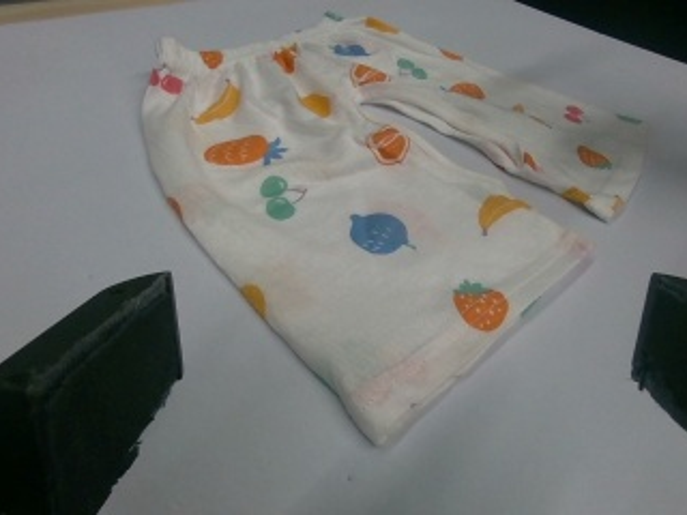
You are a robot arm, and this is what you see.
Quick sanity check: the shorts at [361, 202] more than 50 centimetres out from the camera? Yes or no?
no
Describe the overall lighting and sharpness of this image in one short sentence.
The image is dimly lit and a little soft, with darker corners.
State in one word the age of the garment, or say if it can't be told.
Unknown
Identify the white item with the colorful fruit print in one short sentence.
It is a small pair of pants with an elastic waistband.
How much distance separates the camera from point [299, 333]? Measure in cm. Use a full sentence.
The estimated depth of point [299, 333] from the camera is 17.9 centimetres.
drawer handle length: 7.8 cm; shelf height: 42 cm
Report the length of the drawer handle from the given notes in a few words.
7.8 cm
